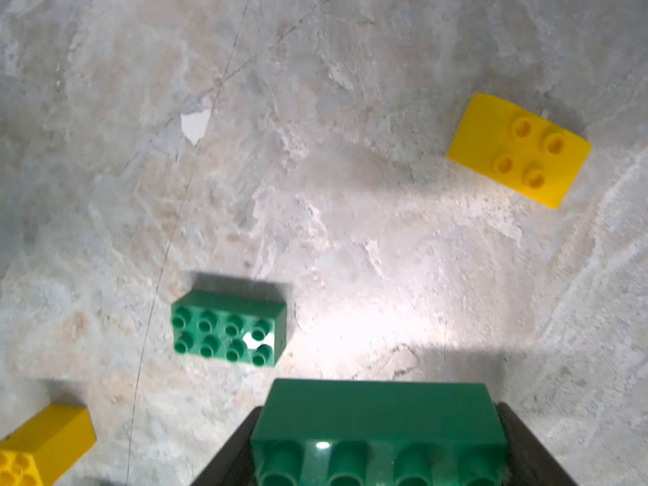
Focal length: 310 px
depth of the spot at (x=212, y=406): 24.7 cm
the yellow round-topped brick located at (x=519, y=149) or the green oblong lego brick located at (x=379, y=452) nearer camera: the green oblong lego brick
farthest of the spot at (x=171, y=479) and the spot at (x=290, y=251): the spot at (x=171, y=479)
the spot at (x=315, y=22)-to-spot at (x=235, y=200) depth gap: 3.7 cm
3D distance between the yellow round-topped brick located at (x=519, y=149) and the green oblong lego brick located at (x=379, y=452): 13.0 cm
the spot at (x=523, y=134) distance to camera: 13.1 cm
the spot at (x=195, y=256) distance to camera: 21.4 cm
